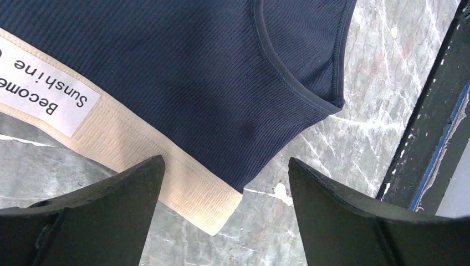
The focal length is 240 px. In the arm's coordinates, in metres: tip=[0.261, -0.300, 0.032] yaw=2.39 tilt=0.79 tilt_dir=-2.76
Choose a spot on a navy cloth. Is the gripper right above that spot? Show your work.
Navy cloth: pixel (220, 67)
Going straight down, the gripper lands at: (216, 156)
Offset right in the image ≈ 0.002 m
Offset up in the image ≈ 0.058 m
Image right, in the arm's axes = (cos(yaw), sin(yaw)) = (cos(2.39), sin(2.39)) = (-0.731, 0.683)
Image up, in the arm's axes = (-sin(yaw), cos(yaw)) = (-0.683, -0.731)
Move = offset right · image right + offset up · image up = 0.002 · (-0.731, 0.683) + 0.058 · (-0.683, -0.731) = (-0.041, -0.041) m
New position = tip + move = (0.261, -0.300) + (-0.041, -0.041) = (0.220, -0.341) m
Length of the move = √((-0.041)² + (-0.041)²) = 0.058 m
Lined up (within 0.02 m)? 0.058 ≥ 0.02, so no
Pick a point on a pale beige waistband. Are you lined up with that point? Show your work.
Pale beige waistband: pixel (115, 138)
Going straight down, the gripper lands at: (216, 156)
Offset right in the image ≈ -0.061 m
Offset up in the image ≈ 0.016 m
Image right, in the arm's axes = (cos(yaw), sin(yaw)) = (cos(2.39), sin(2.39)) = (-0.731, 0.683)
Image up, in the arm's axes = (-sin(yaw), cos(yaw)) = (-0.683, -0.731)
Move = offset right · image right + offset up · image up = -0.061 · (-0.731, 0.683) + 0.016 · (-0.683, -0.731) = (0.034, -0.053) m
New position = tip + move = (0.261, -0.300) + (0.034, -0.053) = (0.295, -0.353) m
Length of the move = √(0.034² + (-0.053)²) = 0.063 m
Lined up (within 0.02 m)? 0.063 ≥ 0.02, so no
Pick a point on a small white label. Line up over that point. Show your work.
Small white label: pixel (41, 91)
Going straight down, the gripper lands at: (216, 156)
Offset right in the image ≈ -0.093 m
Offset up in the image ≈ 0.043 m
Image right, in the arm's axes = (cos(yaw), sin(yaw)) = (cos(2.39), sin(2.39)) = (-0.731, 0.683)
Image up, in the arm's axes = (-sin(yaw), cos(yaw)) = (-0.683, -0.731)
Move = offset right · image right + offset up · image up = -0.093 · (-0.731, 0.683) + 0.043 · (-0.683, -0.731) = (0.039, -0.095) m
New position = tip + move = (0.261, -0.300) + (0.039, -0.095) = (0.300, -0.395) m
Length of the move = √(0.039² + (-0.095)²) = 0.103 m
Already lined up (within 0.02 m)? 0.103 ≥ 0.02, so no
